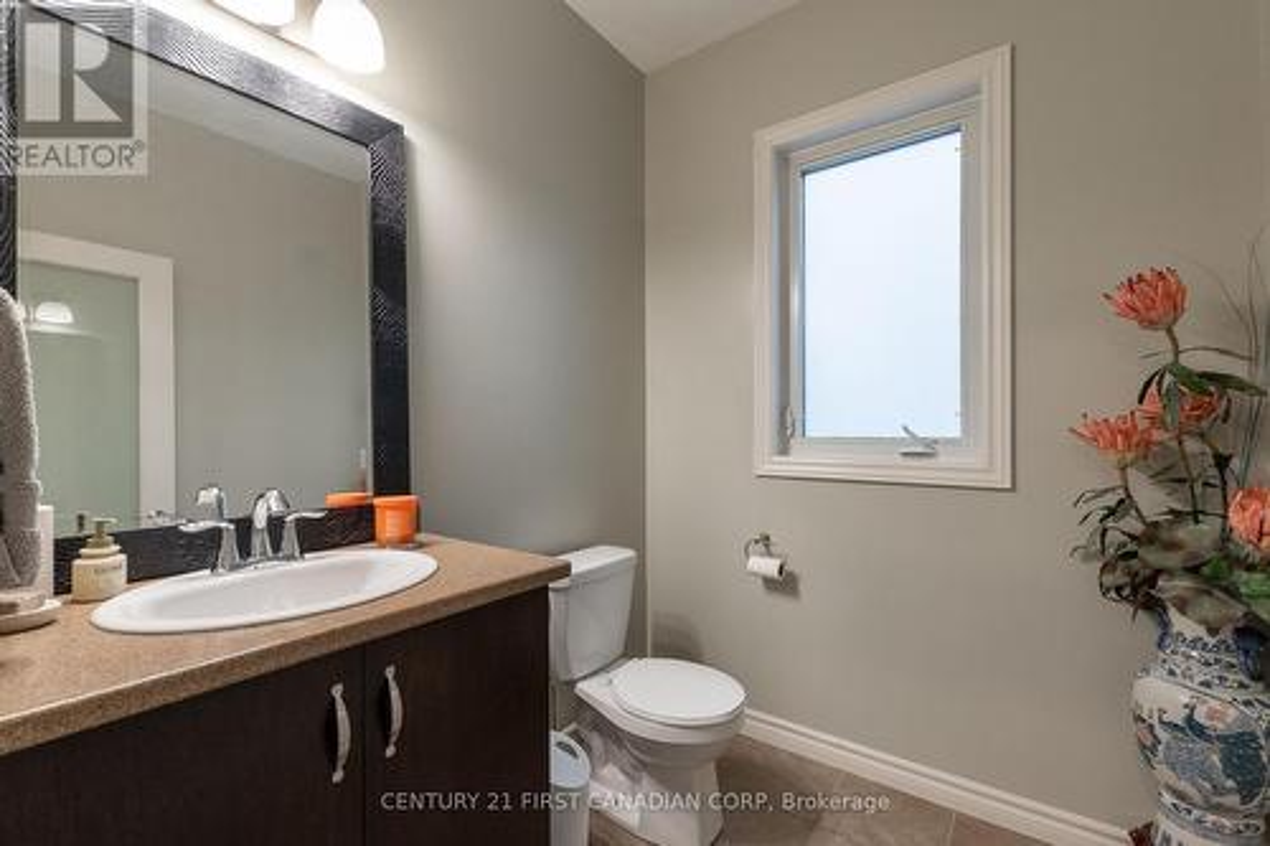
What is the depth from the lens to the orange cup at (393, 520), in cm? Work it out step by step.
Opposite edges: (395, 494), (395, 546)
Real size parallel to the image plane ~ 12.3 cm
Size in the image = 546 - 494 = 52 px
Focal length ~ 590 px
Depth = focal length * real size / size in the image = 590 * 12.3 / 52 = 139.6 cm
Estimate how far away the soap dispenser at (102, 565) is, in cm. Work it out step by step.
Opposite edges: (99, 518), (99, 602)
Real size parallel to the image plane ~ 14.0 cm
Size in the image = 602 - 518 = 84 px
Depth = focal length * real size / size in the image = 590 * 14.0 / 84 = 98.3 cm
